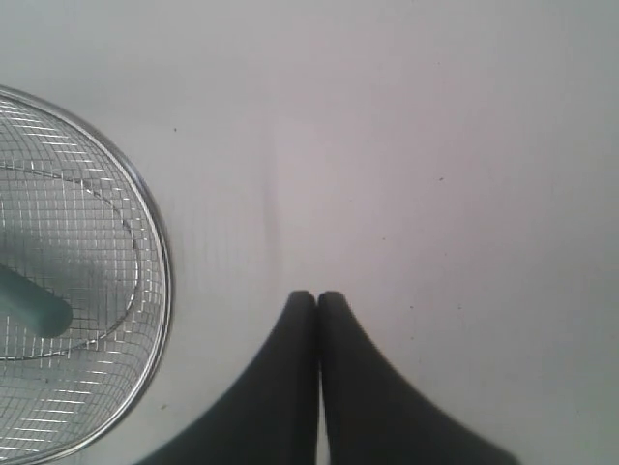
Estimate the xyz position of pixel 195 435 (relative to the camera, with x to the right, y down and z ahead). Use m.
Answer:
(-0.015, 0.030, 0.065)

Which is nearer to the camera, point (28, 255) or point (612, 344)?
point (612, 344)

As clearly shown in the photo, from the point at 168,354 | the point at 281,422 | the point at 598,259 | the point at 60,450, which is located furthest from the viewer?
the point at 168,354

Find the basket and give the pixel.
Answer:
(145, 233)

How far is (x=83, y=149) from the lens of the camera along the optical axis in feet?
0.96

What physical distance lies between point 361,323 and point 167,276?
0.382 feet

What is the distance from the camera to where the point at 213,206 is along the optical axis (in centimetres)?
29.0

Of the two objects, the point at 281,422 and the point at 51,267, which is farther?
the point at 51,267

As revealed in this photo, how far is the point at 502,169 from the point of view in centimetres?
27.0

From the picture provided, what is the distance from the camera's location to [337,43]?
0.911 ft

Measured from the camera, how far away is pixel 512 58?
267mm

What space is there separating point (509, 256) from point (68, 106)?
0.28 meters

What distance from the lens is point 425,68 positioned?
0.27 m

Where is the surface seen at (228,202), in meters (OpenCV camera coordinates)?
(-0.048, -0.005, 0.289)

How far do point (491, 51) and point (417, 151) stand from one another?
0.07m

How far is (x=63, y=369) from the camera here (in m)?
0.30

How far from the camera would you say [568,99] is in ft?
0.87

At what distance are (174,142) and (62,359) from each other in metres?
0.15
